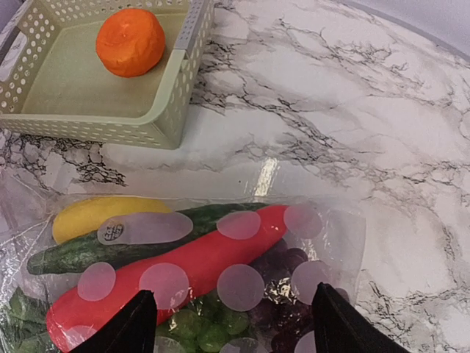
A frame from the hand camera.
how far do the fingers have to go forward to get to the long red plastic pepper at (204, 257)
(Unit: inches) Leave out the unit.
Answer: 1.5
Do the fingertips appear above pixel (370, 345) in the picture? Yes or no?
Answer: yes
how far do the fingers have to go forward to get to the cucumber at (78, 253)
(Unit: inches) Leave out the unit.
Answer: 1.7
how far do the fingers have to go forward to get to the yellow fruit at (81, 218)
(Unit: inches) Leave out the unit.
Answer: 3.1
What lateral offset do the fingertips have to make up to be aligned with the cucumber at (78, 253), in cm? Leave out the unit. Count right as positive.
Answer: -10.2
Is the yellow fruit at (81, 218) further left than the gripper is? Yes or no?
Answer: yes
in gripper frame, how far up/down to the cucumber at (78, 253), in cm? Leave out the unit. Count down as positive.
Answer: 2.2
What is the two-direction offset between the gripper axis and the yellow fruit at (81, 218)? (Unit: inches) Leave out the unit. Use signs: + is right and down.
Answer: [-4.7, 0.8]
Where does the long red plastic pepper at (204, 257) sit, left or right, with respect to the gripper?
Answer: left
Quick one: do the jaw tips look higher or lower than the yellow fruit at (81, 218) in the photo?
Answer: lower
